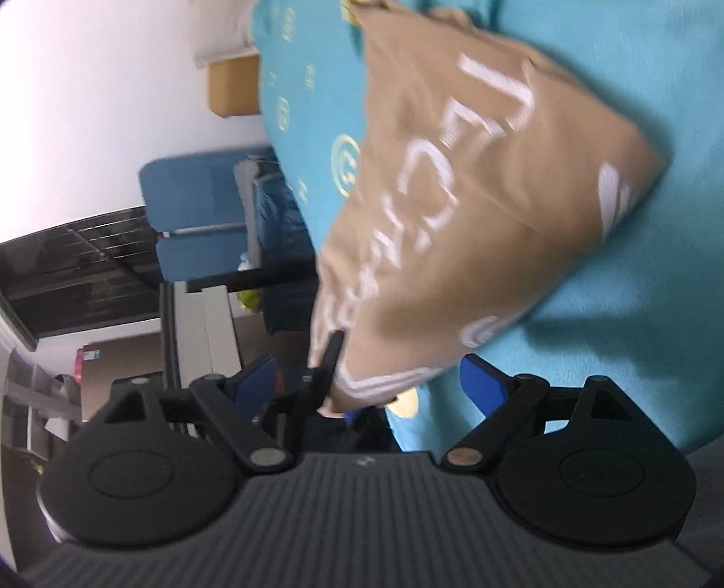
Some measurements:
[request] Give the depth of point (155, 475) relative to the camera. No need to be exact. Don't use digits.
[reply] four centimetres
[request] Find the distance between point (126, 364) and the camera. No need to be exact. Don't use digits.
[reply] one hundred sixty-four centimetres
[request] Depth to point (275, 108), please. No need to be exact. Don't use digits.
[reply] seventy centimetres
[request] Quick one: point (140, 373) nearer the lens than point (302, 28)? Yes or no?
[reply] no
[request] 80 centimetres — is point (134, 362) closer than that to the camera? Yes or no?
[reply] no
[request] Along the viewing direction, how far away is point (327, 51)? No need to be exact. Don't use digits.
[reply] thirty-seven centimetres
